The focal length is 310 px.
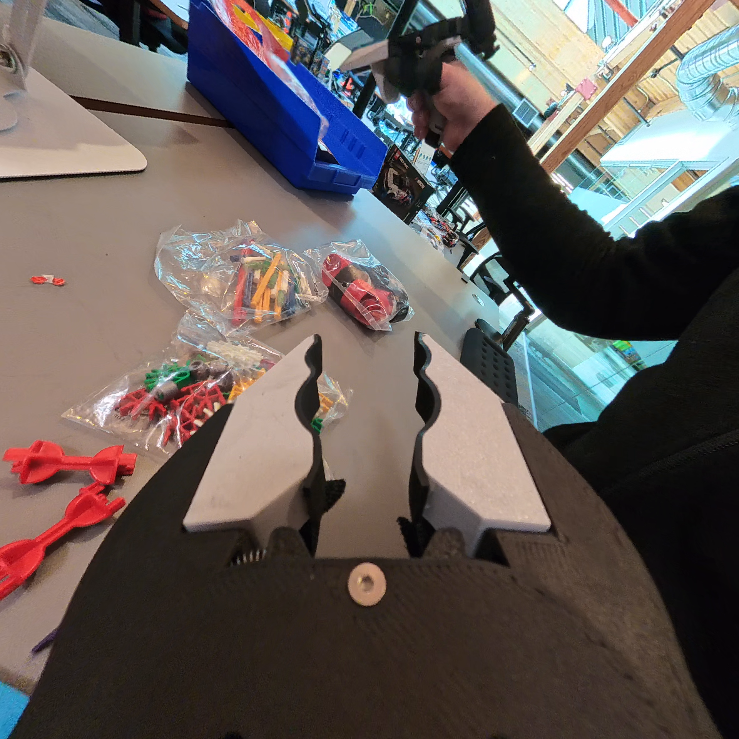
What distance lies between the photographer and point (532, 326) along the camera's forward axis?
4.180 metres

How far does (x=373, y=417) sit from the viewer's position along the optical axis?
28.5 centimetres

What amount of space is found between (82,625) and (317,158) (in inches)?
22.24

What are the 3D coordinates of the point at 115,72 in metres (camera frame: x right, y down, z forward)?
(-0.323, -0.378, 0.394)

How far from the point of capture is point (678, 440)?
22.1 cm

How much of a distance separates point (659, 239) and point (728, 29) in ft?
13.301

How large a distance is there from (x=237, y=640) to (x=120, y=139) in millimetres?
443

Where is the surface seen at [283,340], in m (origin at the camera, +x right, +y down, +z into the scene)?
(-0.077, -0.026, 0.280)

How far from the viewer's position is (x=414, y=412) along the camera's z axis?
1.060 feet

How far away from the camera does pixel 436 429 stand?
83 mm

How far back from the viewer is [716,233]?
311 millimetres

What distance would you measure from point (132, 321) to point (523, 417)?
0.795ft

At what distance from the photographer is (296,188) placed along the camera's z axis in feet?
1.608

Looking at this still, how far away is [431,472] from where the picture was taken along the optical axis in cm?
7.2

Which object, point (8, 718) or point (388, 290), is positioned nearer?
point (8, 718)

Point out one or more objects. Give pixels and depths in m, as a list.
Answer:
- grey table (120, 224): 0.254 m

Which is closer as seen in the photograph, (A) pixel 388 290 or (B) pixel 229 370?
(B) pixel 229 370
